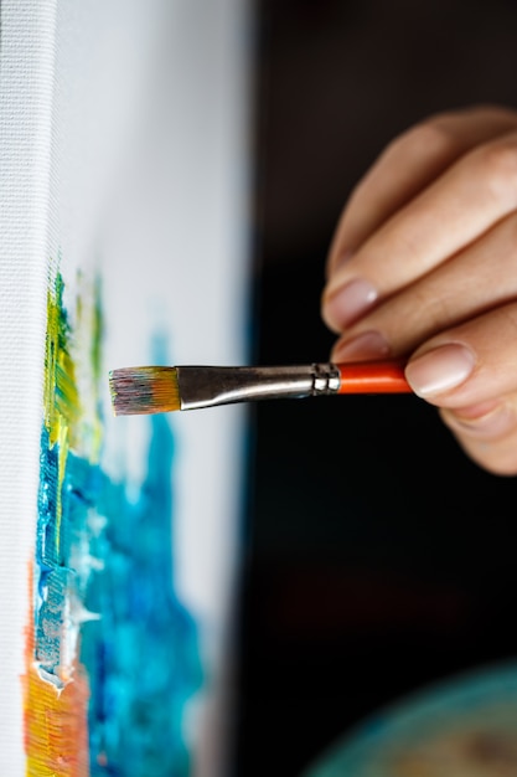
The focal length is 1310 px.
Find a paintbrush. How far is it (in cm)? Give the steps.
Position in the image: (246, 384)
Edges: (112, 391), (402, 376)
Span in the image = √((402 − 112)² + (391 − 376)²) = 290 px
Actual span ≈ 5.8 cm
Depth = focal length × actual span / span in the image = 1310 × 5.8 / 290 = 26.2 cm
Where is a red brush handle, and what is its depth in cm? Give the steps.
Position in the image: (373, 377)
Edges: (341, 377), (407, 381)
Span in the image = √((407 − 341)² + (381 − 377)²) = 66 px
Actual span ≈ 1.4 cm
Depth = focal length × actual span / span in the image = 1310 × 1.4 / 66 = 27.8 cm
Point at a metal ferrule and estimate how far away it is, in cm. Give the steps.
Position in the image: (253, 384)
Edges: (179, 387), (339, 379)
Span in the image = √((339 − 179)² + (387 − 379)²) = 160 px
Actual span ≈ 3.2 cm
Depth = focal length × actual span / span in the image = 1310 × 3.2 / 160 = 26.2 cm
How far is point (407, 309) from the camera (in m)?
0.288
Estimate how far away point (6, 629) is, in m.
0.227
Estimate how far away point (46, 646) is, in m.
0.235
